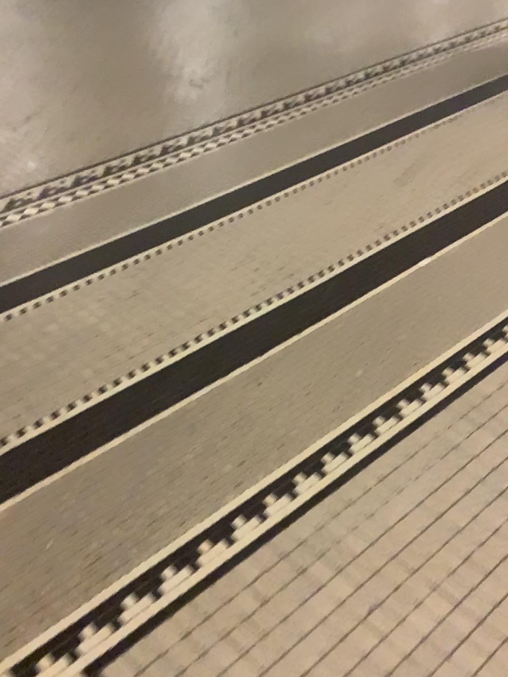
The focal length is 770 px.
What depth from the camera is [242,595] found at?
4.16ft

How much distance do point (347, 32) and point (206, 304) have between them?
2.73m

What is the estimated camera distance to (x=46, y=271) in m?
2.18

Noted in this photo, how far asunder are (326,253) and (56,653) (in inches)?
53.5

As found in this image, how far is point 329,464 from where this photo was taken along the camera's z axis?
4.96ft

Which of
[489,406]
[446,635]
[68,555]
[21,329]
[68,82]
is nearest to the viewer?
[446,635]

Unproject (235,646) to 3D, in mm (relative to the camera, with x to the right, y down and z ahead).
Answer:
(-29, 481, 1191)

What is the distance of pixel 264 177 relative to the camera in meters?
2.66

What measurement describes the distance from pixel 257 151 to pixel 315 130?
307 millimetres

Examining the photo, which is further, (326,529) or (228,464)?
(228,464)

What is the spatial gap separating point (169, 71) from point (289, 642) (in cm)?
310

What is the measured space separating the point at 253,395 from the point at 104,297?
22.7 inches

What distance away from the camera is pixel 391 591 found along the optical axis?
1.26m

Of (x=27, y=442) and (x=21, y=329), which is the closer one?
(x=27, y=442)

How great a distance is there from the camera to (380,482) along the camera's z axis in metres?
1.47

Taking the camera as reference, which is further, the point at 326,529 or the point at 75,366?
the point at 75,366

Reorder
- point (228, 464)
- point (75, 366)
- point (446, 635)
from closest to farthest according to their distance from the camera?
point (446, 635) → point (228, 464) → point (75, 366)

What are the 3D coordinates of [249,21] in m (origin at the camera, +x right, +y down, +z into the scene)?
(-0.02, -1.76, 4.37)

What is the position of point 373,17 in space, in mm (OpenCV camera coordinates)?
(659, -1769, 4324)

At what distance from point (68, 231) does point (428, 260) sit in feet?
3.55

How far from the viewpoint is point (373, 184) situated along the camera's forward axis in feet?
8.48

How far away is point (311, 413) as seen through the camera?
164 centimetres

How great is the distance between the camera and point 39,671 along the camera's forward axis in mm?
1168
